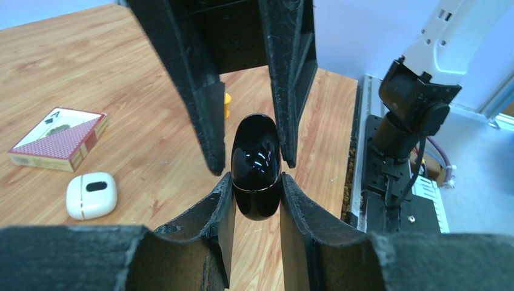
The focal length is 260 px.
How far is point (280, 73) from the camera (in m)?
0.12
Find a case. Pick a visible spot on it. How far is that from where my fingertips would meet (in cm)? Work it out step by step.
Where the fingertips would meet: at (259, 178), depth: about 14.9 cm
Case: at (256, 157), depth: about 11.7 cm
Ahead = object depth - fingertip depth = 11.7 - 14.9 = -3.2 cm
Right of the fingertips: about -0.1 cm
Down from the fingertips: about -1.3 cm
Straight-line distance = sqrt(ahead^2 + right^2 + down^2) = sqrt((-3.2)^2 + (-0.1)^2 + (-1.3)^2) = 3.5 cm
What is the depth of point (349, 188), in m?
0.38
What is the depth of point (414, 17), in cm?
55.6
